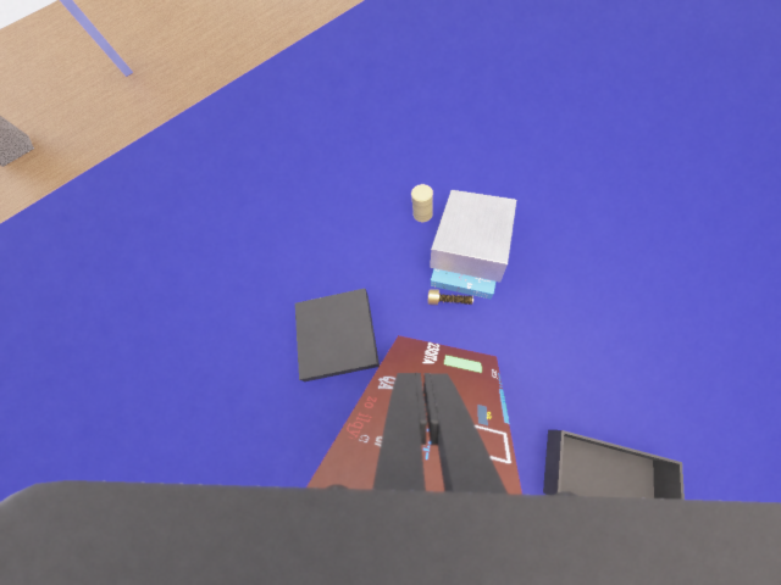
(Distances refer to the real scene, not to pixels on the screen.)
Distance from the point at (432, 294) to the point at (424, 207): 11 centimeters
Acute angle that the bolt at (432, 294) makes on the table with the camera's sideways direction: 8 deg
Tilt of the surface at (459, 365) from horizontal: 53 deg
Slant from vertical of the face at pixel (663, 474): 0 deg
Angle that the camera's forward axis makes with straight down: 24 deg
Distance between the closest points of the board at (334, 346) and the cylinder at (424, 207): 12 centimeters
